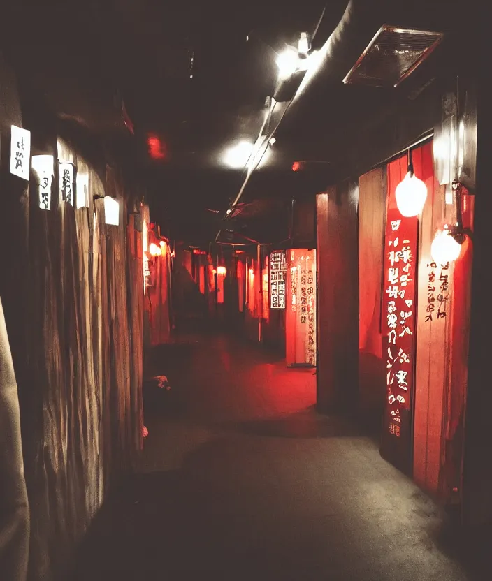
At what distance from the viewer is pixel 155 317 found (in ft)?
52.9

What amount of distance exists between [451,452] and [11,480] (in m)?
5.13

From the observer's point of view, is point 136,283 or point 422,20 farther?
point 136,283

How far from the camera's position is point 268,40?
432 centimetres

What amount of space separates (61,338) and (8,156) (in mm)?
1775

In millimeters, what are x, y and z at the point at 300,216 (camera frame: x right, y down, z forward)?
(1860, -2500, 12836)

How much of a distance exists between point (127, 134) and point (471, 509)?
6296 mm

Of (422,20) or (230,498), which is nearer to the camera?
(422,20)

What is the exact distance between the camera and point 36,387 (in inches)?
127

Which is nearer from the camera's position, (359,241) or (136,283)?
(136,283)

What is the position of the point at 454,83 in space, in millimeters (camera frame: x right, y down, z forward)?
(2648, -2630, 4805)

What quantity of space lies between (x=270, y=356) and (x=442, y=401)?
10912mm

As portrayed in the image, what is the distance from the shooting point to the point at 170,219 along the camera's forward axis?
59.7 ft

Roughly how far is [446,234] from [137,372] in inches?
209

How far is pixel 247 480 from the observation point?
6078 mm

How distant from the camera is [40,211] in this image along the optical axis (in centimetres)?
341

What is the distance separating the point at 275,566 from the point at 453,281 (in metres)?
4.07

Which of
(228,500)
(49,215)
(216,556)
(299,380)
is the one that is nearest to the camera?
(49,215)

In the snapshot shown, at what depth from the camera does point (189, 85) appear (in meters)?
4.93

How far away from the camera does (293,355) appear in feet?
44.9

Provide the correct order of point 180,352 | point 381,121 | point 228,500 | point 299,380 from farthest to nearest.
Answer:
point 180,352, point 299,380, point 381,121, point 228,500

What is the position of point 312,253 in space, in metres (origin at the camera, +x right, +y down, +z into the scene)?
(2.36, -1.31, 13.50)

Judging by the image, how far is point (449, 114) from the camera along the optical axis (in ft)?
15.9
